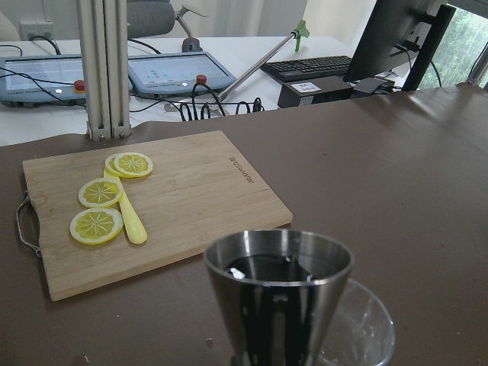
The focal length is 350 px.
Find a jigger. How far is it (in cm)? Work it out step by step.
Location: (263, 313)
Edge pixels: (216, 297), (339, 297)
Span in the image = 339 - 216 = 123 px
Real span: about 7.3 cm
Depth = focal length * real span / span in the image = 350 * 7.3 / 123 = 20.8 cm
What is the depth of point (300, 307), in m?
0.196
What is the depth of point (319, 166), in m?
0.671
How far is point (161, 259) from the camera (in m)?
0.434
